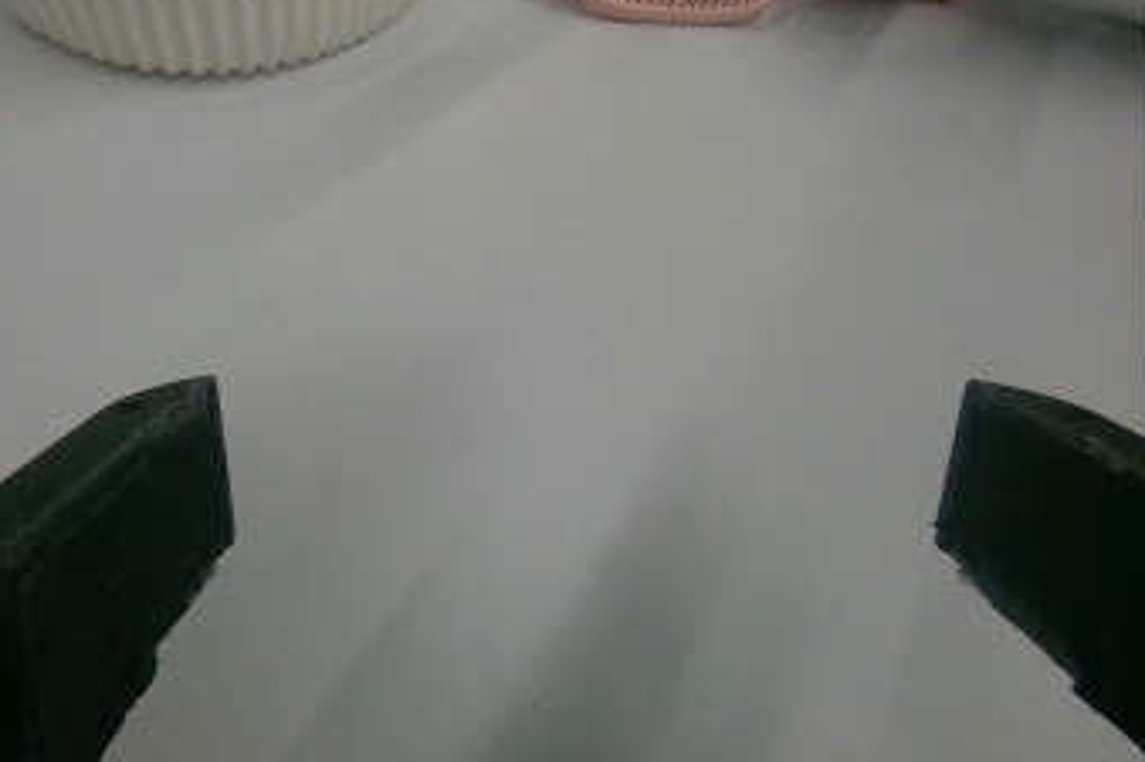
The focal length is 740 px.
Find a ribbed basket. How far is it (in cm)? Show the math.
Location: (157, 8)
Edges: (11, 11), (401, 11)
Size in pixels = 401 − 11 = 390 px
True size ≈ 11.6 cm
Depth = focal length × true size ÷ size in pixels = 740 × 11.6 ÷ 390 = 22.0 cm
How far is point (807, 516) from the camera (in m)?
0.16
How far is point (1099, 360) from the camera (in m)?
0.21
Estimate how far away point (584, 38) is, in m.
0.28
